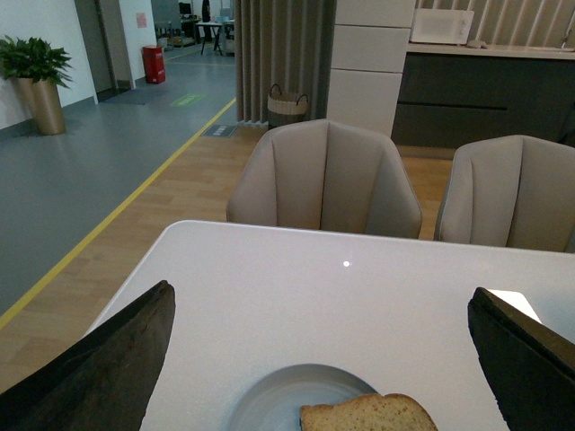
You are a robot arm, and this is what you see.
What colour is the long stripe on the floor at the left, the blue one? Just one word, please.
Yellow
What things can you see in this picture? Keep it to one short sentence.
A white table with bread on a plate, padded chairs, cabinets, a curtain, a woven basket, a potted plant and a red bin-like object.
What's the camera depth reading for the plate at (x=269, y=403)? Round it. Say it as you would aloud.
Forty-four centimetres
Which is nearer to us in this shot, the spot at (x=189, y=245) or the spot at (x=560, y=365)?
The spot at (x=560, y=365)
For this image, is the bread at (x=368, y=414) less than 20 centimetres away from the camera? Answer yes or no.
No
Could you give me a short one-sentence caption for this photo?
A slice of bread waits on a plate at a white table in an open indoor space.
